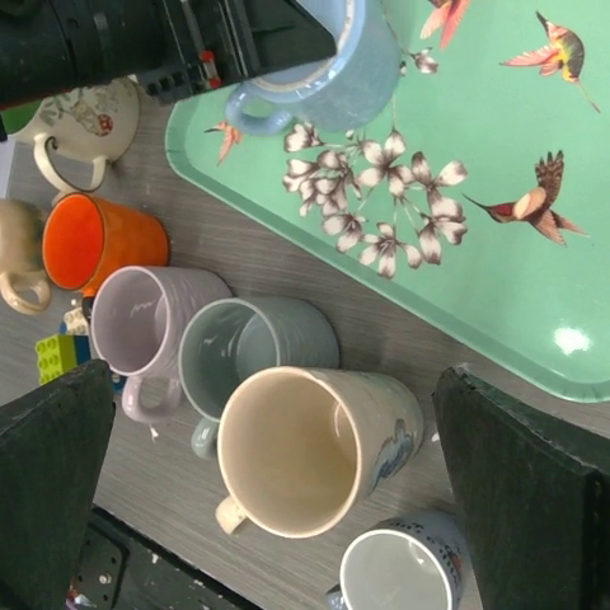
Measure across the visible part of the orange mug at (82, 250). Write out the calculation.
True size: about 10.2 cm
Edge pixels: (48, 274), (142, 212)
Size in pixels = sqrt((142 - 48)^2 + (274 - 212)^2) = 113 px
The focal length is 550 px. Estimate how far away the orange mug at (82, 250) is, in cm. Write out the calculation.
Depth = focal length * true size / size in pixels = 550 * 10.2 / 113 = 49.6 cm
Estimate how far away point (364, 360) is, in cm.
43.0
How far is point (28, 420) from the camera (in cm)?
10.1
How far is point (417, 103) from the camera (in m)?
0.413
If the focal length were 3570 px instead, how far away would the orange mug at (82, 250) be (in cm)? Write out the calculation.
Depth = focal length * true size / size in pixels = 3570 * 10.2 / 113 = 322.2 cm
